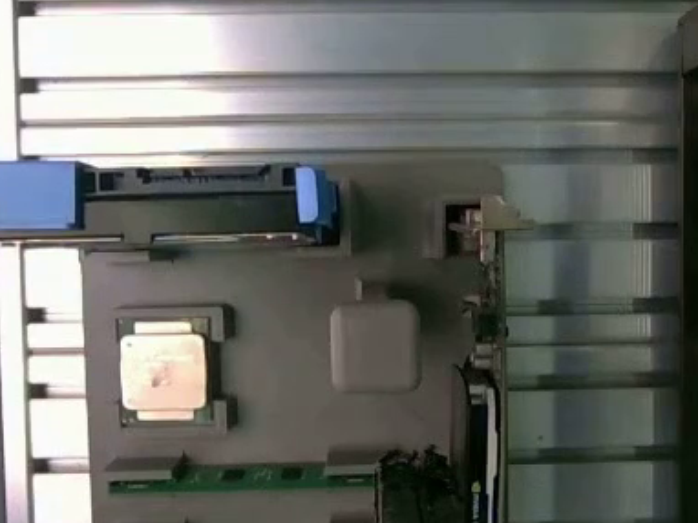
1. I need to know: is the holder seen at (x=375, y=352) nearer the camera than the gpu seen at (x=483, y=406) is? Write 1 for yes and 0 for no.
1
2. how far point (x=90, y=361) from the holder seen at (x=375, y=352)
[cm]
20.1 cm
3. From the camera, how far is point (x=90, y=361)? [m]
0.373 m
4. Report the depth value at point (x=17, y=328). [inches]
15.1 in
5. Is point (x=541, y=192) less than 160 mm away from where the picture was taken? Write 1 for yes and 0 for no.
0
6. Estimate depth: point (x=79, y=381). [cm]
38.3 cm
